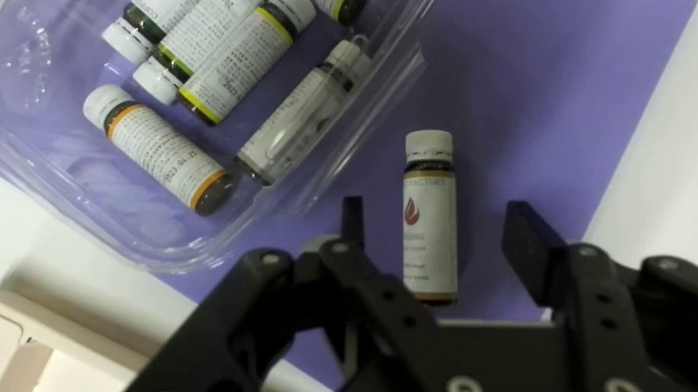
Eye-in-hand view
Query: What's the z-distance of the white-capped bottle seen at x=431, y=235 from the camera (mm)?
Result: Estimated at 197 mm.
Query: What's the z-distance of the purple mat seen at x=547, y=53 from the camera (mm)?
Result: Estimated at 230 mm.
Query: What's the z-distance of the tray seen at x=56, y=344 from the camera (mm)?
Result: Estimated at 197 mm.
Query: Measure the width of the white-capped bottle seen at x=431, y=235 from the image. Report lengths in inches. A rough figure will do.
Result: Best guess: 1 in.
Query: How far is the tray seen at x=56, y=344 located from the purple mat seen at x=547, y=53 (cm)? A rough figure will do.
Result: My estimate is 27 cm.
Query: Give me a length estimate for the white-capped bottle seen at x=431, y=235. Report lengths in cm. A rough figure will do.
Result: Maybe 8 cm.
